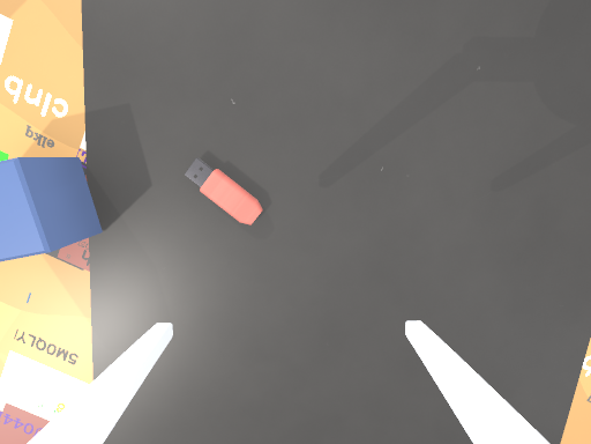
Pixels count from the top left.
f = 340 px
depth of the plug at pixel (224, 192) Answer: 189 mm
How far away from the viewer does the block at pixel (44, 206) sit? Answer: 163 mm
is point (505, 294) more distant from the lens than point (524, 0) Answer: yep
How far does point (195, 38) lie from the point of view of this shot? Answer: 182 mm
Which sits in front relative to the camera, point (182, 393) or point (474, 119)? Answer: point (474, 119)
